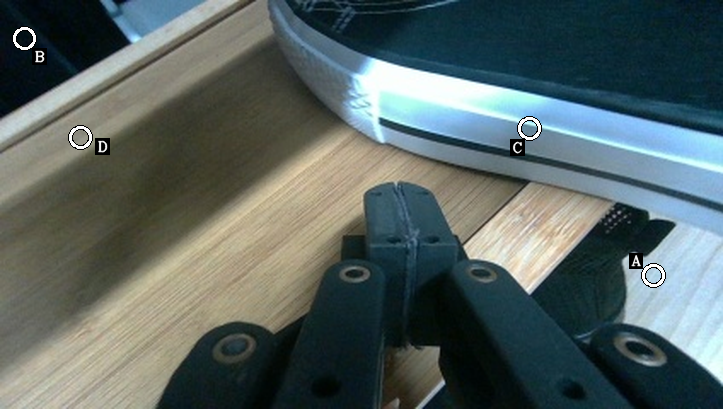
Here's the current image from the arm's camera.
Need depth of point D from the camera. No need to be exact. 17 cm.
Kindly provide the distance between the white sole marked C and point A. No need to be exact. 24 cm.
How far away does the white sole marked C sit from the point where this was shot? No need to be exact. 10 cm.
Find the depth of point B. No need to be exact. 110 cm.
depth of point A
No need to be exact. 26 cm.
